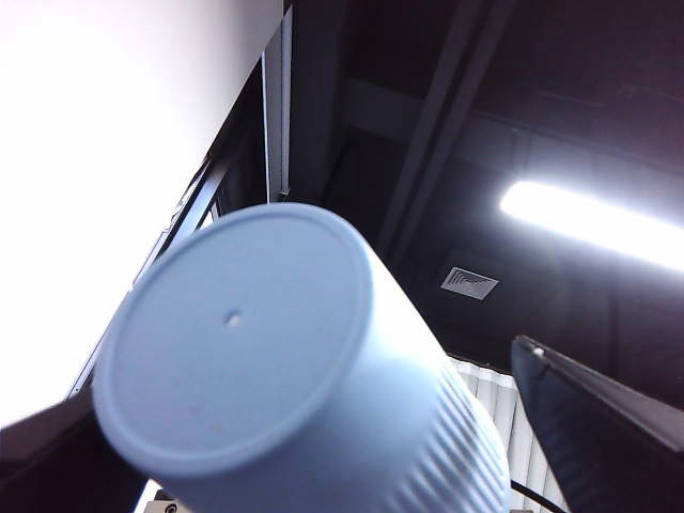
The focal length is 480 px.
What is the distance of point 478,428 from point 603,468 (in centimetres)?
2.3

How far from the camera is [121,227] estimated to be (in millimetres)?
1262

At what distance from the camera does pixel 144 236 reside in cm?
141.5

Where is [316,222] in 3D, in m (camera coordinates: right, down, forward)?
(-0.006, -0.006, 0.090)

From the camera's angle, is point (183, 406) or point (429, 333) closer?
point (183, 406)

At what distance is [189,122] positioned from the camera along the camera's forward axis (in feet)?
4.72

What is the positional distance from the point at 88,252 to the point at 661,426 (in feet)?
4.17

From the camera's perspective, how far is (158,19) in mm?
1120

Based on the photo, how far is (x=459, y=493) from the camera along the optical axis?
0.09 meters

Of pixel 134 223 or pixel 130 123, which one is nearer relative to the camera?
pixel 130 123

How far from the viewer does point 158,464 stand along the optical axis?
0.236ft

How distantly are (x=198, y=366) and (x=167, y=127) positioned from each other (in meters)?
1.37

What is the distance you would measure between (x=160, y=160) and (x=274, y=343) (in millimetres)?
1397

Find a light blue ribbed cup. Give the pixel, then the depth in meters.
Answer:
(266, 363), 0.076 meters

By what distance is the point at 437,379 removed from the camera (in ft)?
0.29

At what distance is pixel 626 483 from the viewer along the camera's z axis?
0.08 m

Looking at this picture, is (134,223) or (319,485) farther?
(134,223)

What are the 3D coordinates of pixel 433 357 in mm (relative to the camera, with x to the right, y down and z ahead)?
(16, 19, 91)
